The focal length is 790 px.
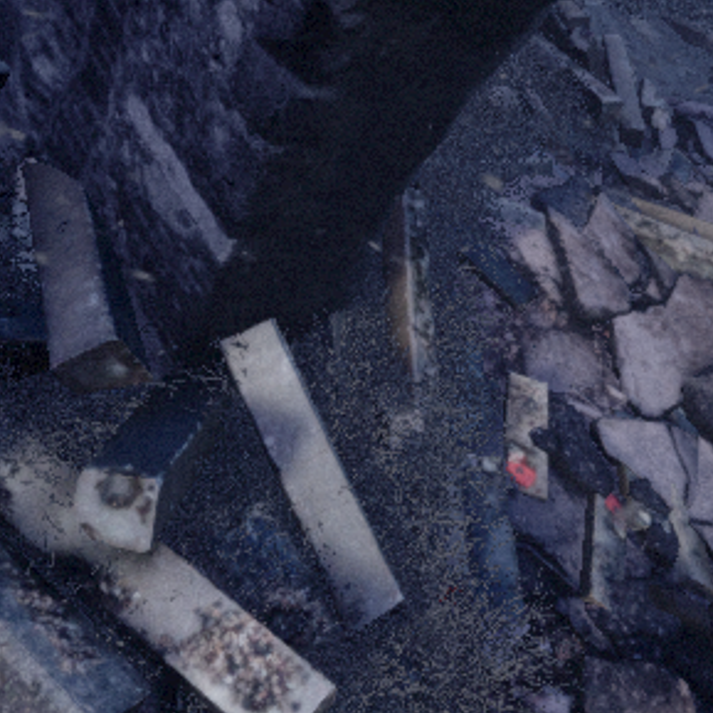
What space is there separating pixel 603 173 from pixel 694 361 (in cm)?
176

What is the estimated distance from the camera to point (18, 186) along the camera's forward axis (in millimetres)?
3337

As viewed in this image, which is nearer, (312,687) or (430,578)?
(312,687)

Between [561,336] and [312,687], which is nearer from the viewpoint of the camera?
[312,687]

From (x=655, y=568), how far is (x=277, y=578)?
2007mm

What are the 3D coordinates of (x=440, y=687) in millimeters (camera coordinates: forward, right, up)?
(2748, 301, -1039)

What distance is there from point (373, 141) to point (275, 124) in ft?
1.23

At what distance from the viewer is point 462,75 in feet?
8.00

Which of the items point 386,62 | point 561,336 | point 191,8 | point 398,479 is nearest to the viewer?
point 386,62

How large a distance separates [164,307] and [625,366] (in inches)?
108

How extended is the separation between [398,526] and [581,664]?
100cm

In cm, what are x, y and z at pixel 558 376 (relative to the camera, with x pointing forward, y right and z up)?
(437, 115, -10)

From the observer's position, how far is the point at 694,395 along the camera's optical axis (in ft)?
14.4

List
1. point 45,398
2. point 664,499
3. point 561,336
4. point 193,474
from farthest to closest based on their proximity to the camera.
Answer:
1. point 561,336
2. point 664,499
3. point 45,398
4. point 193,474

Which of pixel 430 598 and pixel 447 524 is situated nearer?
pixel 430 598

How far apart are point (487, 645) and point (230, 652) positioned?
4.01 feet

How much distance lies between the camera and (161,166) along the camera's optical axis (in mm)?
2757

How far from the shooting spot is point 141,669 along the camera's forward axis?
2.67m

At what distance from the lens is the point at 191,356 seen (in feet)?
10.2

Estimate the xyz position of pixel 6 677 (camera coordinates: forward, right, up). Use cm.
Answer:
(225, -81, -74)

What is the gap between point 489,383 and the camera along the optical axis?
3984 millimetres

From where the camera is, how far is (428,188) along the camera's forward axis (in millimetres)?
4368

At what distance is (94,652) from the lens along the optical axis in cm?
235
